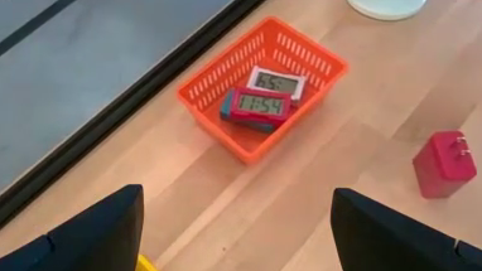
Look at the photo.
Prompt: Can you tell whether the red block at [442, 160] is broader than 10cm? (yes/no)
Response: No

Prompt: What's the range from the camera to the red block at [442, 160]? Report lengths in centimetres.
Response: 36.5cm

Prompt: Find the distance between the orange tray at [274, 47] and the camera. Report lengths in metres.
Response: 0.489m

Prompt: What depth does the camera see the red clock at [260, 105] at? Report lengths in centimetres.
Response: 44.1cm

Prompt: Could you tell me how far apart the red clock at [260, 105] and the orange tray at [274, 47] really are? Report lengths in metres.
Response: 0.091m

